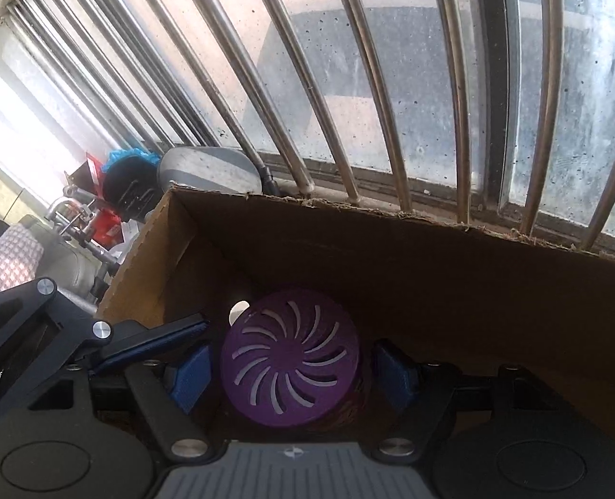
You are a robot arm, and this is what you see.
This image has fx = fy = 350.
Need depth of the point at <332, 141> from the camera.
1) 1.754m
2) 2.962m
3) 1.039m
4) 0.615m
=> 4)
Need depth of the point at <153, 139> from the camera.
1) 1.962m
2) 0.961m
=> 2)
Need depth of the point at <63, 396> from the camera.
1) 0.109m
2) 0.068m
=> 2)
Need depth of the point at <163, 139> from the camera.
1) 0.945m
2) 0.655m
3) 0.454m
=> 1)
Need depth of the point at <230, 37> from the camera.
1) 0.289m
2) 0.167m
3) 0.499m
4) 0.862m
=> 3)
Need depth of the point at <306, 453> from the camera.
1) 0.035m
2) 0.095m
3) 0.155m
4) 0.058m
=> 4)
